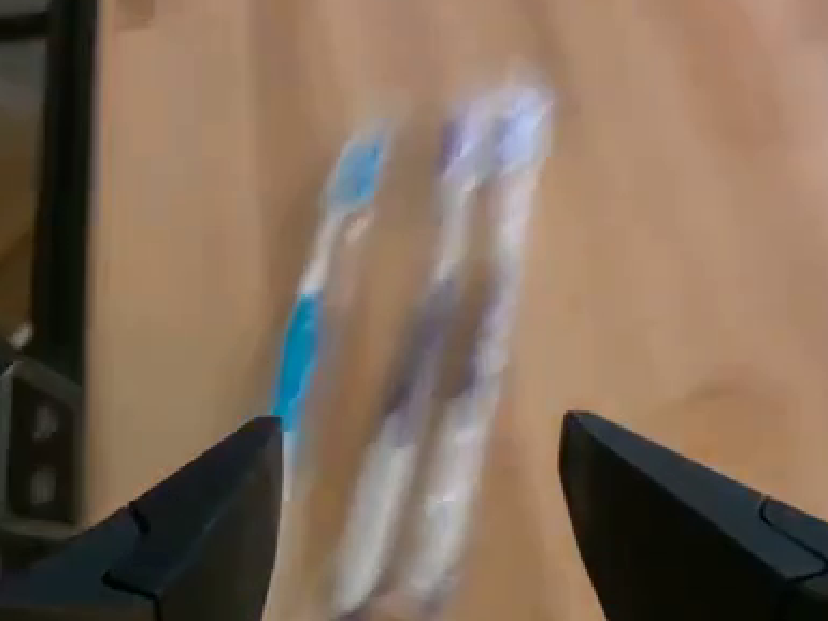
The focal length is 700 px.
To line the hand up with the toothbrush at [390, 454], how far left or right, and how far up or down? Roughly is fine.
Left by 0 inches / down by 2 inches.
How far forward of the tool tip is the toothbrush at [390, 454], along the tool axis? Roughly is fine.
4 inches.
